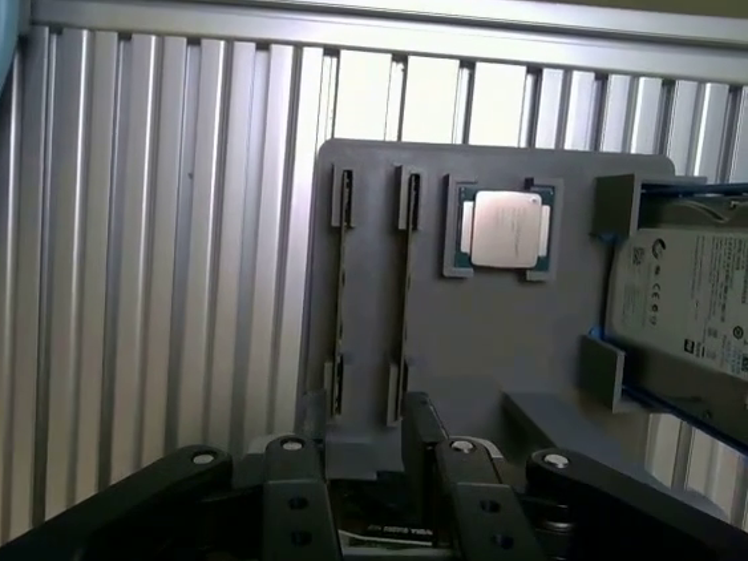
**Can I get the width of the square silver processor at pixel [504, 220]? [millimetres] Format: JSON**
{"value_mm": 48}

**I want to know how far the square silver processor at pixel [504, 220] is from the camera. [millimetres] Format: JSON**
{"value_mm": 289}

